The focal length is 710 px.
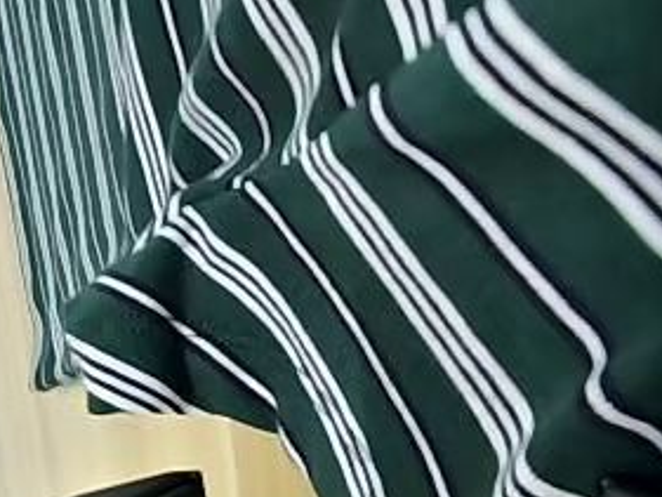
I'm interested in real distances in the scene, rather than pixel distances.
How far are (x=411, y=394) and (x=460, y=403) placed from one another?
12 mm

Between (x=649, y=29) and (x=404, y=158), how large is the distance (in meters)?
0.04

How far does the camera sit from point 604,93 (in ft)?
0.29

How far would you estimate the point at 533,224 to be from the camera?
0.322 feet

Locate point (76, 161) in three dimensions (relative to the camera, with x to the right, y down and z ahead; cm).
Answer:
(-9.1, -2.9, 27.9)

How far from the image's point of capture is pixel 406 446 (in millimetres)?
123

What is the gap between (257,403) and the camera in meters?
0.17

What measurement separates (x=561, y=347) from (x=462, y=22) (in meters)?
0.04

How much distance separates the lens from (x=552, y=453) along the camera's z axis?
9.5 centimetres

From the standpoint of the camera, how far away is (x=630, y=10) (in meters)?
0.09

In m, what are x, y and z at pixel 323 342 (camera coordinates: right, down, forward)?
(-0.001, 0.018, 0.138)

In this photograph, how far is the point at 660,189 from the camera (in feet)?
0.28

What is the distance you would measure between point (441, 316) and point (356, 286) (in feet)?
0.07

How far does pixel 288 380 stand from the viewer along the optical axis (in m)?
0.15

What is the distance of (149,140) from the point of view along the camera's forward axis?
217 mm

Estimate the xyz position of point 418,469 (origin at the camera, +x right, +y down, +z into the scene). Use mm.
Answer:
(15, 39, 122)

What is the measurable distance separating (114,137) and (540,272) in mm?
176
